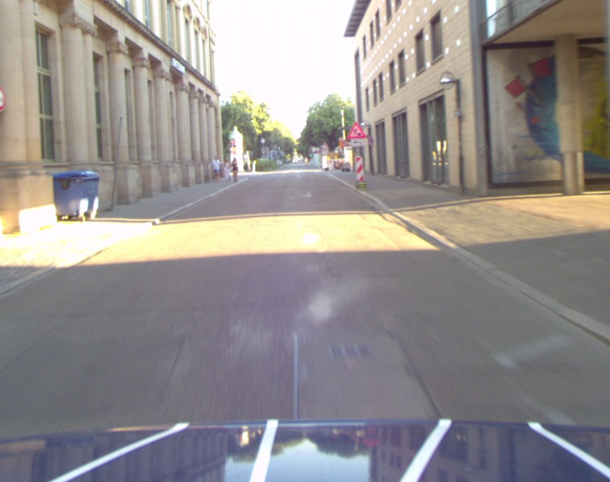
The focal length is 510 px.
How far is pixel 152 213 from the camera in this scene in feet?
53.7

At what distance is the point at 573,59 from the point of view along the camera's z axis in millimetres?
12999

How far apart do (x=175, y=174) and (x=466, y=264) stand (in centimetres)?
1969

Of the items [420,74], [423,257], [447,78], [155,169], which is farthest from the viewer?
[155,169]

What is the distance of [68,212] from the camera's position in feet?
42.6

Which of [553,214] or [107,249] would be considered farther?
[553,214]

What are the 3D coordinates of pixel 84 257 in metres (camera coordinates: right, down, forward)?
(-4.20, 0.29, 9.57)

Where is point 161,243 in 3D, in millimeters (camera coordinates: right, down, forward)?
(-3135, 20, 10978)

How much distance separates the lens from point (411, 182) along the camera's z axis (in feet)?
75.2

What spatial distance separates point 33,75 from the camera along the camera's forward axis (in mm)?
11480

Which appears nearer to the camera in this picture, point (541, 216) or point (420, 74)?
point (541, 216)

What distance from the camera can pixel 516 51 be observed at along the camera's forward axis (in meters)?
13.7

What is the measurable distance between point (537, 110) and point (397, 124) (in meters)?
12.6

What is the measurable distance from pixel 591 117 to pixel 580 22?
342 cm

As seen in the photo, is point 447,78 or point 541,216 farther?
point 447,78

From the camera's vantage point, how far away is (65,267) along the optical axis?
8.76 meters

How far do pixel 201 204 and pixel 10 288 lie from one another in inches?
510

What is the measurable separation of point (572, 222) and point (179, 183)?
21348 mm

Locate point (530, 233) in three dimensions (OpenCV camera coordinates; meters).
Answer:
(3.94, -0.18, 9.36)

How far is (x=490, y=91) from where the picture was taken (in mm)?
13844

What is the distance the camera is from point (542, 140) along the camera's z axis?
46.3ft

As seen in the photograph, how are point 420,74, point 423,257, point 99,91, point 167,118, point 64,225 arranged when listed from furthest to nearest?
point 167,118, point 420,74, point 99,91, point 64,225, point 423,257

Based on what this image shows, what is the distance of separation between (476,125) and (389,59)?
1311cm
